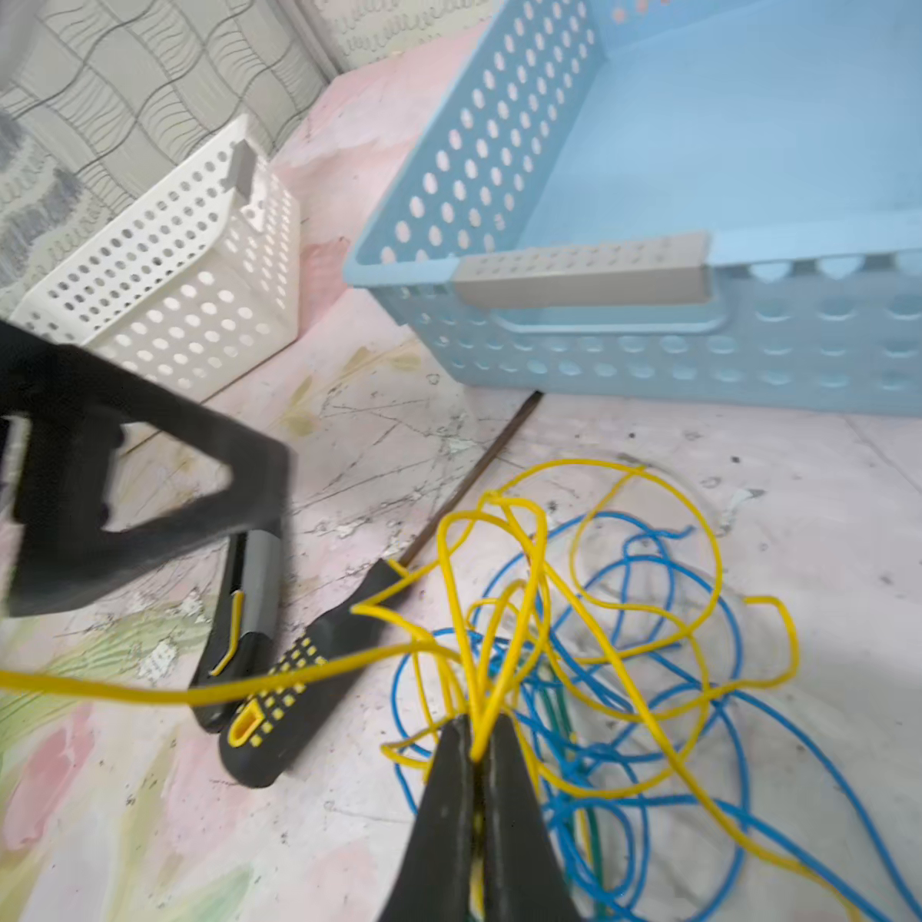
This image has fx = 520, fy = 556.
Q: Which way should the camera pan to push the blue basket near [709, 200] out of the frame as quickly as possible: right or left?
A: left
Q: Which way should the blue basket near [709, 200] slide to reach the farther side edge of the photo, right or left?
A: left
